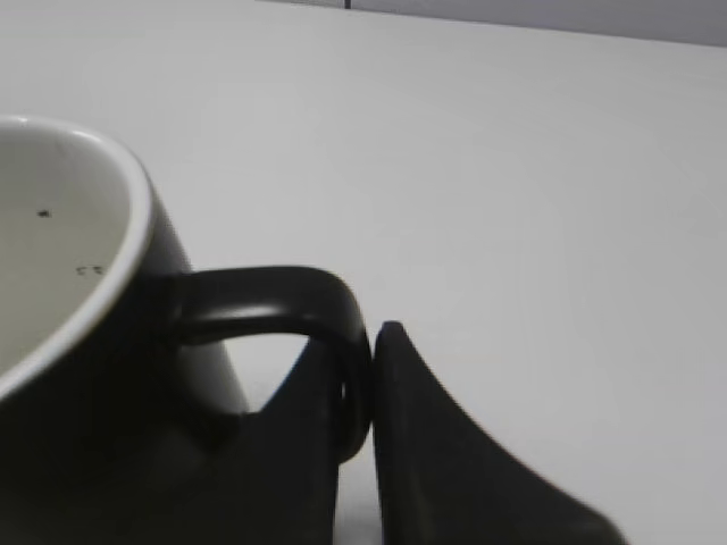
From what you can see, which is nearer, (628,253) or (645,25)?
(628,253)

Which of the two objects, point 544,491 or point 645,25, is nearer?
point 544,491

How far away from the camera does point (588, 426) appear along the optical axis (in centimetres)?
17.0

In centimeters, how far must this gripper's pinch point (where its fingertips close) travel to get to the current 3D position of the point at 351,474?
5.3

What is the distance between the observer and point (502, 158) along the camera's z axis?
0.847ft

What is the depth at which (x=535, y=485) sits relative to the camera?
0.217ft

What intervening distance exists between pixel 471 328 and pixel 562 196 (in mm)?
84

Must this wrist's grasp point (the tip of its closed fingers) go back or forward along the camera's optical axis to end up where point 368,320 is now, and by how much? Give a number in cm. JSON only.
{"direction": "forward", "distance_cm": 7.4}

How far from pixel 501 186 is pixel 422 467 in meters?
0.190

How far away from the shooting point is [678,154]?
0.857 ft

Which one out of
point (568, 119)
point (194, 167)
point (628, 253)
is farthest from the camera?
point (568, 119)

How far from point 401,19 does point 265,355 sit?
25.6 cm

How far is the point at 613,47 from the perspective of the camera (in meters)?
0.332

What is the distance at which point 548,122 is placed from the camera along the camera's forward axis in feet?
0.912

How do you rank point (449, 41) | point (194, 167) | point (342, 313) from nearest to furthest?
point (342, 313) < point (194, 167) < point (449, 41)

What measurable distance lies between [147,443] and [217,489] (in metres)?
0.026

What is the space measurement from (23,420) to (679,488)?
164 mm

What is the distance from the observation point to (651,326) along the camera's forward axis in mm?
195

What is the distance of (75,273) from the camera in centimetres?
12.4

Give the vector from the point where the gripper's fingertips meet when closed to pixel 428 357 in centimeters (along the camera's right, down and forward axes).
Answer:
(2.2, 1.0, 6.4)

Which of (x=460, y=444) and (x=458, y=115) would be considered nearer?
(x=460, y=444)

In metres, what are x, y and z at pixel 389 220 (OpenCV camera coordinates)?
(0.010, -0.013, 0.229)

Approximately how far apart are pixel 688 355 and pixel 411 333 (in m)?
0.092

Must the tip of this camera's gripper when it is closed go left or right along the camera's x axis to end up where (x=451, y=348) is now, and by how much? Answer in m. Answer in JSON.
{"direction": "right", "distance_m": 0.030}

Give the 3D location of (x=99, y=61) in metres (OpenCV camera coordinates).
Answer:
(-0.146, -0.104, 0.309)

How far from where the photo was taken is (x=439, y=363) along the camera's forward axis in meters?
0.183

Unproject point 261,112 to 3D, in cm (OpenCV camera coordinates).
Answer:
(-5.2, -7.0, 28.0)
